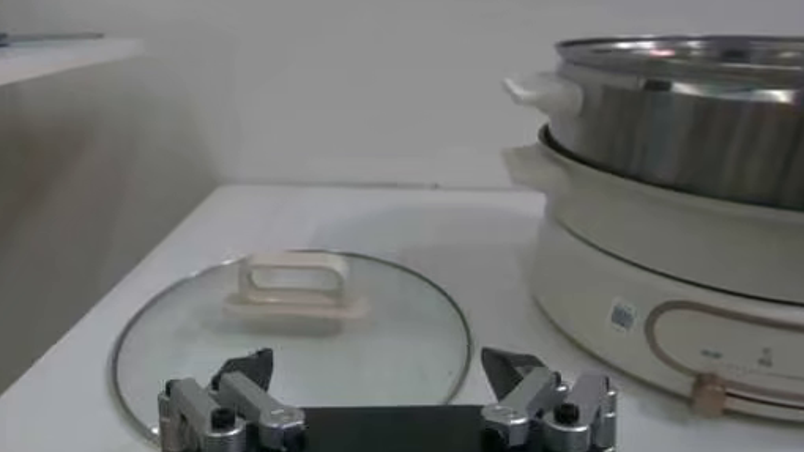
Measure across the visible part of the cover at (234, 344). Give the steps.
Physical size ~ 28.8 cm
Opposite edges: (109, 363), (462, 312)
Size in pixels = sqrt((462 - 109)**2 + (363 - 312)**2) = 357 px
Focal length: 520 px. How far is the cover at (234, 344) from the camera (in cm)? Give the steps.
Distance = focal length * physical size / size in pixels = 520 * 28.8 / 357 = 41.9 cm
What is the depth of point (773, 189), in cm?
27.3
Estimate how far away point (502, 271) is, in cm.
52.7
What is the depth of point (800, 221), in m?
0.270
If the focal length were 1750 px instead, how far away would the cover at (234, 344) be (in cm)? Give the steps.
Distance = focal length * physical size / size in pixels = 1750 * 28.8 / 357 = 141.2 cm
